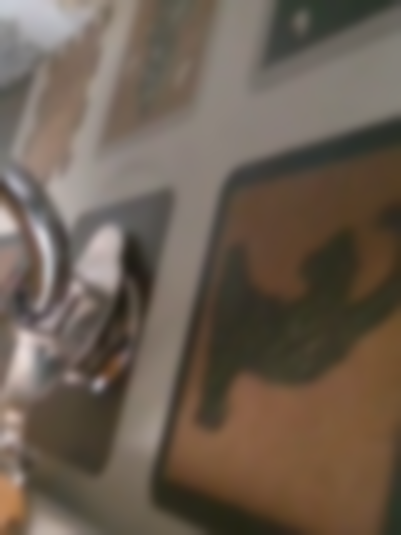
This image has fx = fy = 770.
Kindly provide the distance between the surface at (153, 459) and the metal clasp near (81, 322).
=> 2.0 cm
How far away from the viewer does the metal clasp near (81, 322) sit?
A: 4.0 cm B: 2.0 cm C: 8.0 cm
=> C
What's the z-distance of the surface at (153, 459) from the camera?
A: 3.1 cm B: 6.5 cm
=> B
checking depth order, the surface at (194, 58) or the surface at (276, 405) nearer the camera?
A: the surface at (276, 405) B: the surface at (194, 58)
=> A
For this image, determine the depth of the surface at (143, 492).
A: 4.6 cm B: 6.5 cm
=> B
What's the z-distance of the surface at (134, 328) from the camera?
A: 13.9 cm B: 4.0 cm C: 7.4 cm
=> C
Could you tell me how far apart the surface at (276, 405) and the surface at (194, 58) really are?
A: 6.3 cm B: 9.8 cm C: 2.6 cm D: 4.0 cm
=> D
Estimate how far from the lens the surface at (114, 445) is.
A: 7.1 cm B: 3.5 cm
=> A
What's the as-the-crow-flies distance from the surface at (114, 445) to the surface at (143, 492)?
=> 0.7 cm
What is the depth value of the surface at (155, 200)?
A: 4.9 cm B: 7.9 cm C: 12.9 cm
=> B
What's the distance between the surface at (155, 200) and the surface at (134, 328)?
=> 1.4 cm
